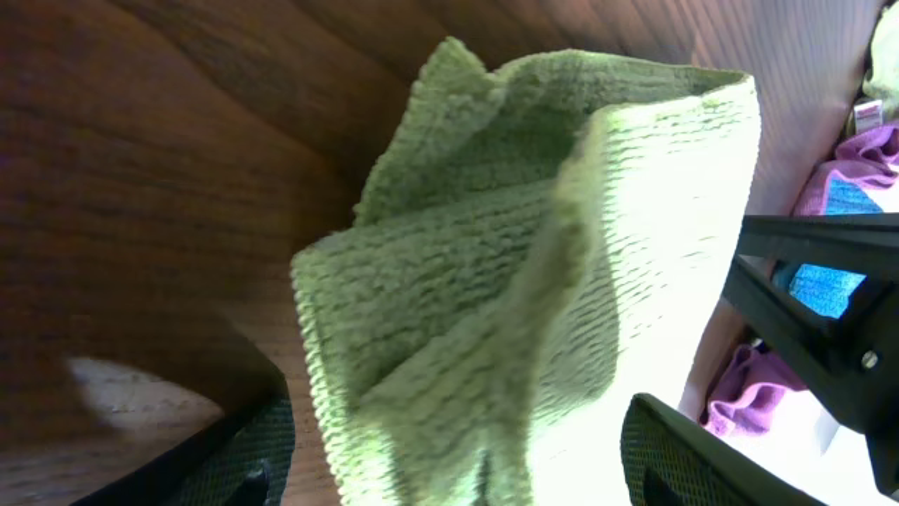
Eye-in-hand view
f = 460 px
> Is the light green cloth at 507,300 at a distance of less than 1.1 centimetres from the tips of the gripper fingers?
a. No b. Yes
a.
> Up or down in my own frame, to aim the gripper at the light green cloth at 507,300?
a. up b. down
a.
